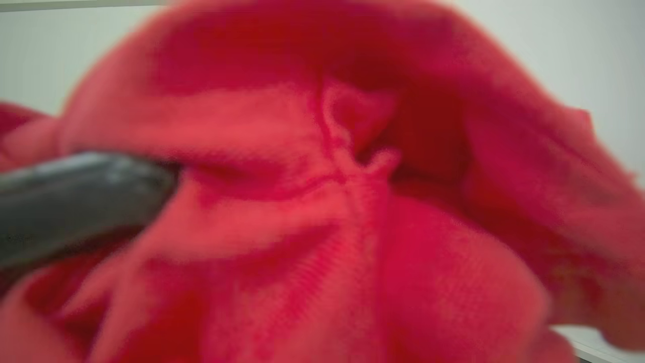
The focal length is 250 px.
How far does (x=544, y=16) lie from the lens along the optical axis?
323 mm

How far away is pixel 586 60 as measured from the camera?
1.008ft

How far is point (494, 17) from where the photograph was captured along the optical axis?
1.182 feet

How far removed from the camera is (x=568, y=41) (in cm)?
31.5

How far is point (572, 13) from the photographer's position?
304mm

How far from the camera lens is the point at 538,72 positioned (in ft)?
1.13

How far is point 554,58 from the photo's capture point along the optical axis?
1.081ft
